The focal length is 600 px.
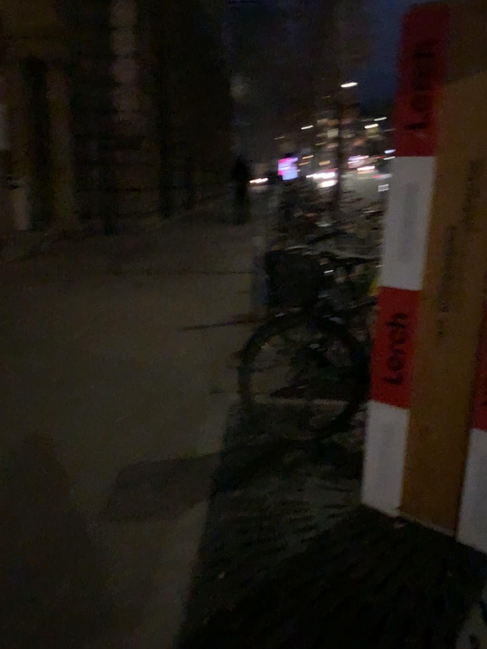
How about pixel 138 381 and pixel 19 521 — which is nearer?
pixel 19 521

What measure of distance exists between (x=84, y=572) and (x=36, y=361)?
2393mm

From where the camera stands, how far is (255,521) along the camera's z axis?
251 centimetres

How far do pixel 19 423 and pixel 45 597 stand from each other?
145 cm

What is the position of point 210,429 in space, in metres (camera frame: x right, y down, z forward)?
(-0.18, 0.58, 3.32)

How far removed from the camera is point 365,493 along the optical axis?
2.73 meters

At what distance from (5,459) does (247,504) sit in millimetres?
1209

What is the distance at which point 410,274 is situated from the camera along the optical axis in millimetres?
2365

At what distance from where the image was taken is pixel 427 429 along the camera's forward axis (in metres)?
2.43

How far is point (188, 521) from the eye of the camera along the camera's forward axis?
8.15 ft

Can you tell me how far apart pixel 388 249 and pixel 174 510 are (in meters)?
1.41

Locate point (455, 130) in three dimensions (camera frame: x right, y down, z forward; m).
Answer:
(0.76, -0.69, 2.15)

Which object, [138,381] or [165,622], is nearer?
[165,622]

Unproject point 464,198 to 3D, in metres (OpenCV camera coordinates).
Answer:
(0.81, -0.46, 2.20)

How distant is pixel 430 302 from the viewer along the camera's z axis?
7.69ft

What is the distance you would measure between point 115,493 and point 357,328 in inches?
60.6

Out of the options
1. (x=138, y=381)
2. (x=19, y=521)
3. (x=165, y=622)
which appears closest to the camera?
(x=165, y=622)

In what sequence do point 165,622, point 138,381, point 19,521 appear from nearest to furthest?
point 165,622 → point 19,521 → point 138,381

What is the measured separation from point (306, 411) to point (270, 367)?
872mm

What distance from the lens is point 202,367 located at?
426 centimetres

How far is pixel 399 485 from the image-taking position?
2556mm

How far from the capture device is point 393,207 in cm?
235
